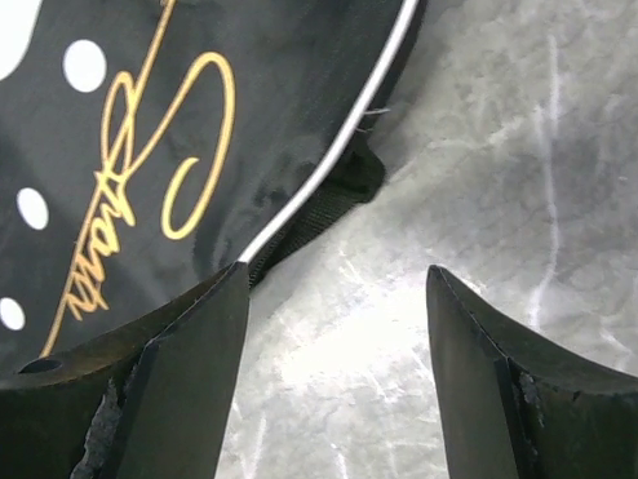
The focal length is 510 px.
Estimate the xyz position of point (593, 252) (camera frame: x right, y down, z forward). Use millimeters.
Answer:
(95, 5, 169)

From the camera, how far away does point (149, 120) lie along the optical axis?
7.46 inches

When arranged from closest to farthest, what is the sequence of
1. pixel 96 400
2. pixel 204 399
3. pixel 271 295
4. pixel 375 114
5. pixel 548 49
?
pixel 96 400 → pixel 204 399 → pixel 548 49 → pixel 375 114 → pixel 271 295

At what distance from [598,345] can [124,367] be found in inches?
6.42

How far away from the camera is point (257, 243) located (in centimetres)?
18.2

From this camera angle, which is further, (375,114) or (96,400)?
(375,114)

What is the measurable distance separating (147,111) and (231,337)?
101 millimetres

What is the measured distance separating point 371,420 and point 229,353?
113 millimetres

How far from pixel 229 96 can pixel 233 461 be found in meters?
0.180

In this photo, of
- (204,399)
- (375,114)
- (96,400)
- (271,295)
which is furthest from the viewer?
(271,295)

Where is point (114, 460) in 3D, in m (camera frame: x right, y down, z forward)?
(-0.028, 0.030, 0.072)

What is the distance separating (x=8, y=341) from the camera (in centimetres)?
25.6

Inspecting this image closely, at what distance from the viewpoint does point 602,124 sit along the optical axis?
0.517 feet

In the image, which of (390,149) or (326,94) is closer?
(326,94)

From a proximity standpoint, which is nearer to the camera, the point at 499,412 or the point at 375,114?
the point at 499,412

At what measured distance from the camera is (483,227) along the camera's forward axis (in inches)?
7.13

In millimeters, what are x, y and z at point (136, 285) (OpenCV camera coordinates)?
(-72, 18, 205)

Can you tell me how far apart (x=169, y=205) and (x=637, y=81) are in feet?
0.546

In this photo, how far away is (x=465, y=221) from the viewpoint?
0.601 feet

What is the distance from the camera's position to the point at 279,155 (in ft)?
0.568

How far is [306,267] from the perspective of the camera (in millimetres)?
214

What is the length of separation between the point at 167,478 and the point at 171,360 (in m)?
0.020

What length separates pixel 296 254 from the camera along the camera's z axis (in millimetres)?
214
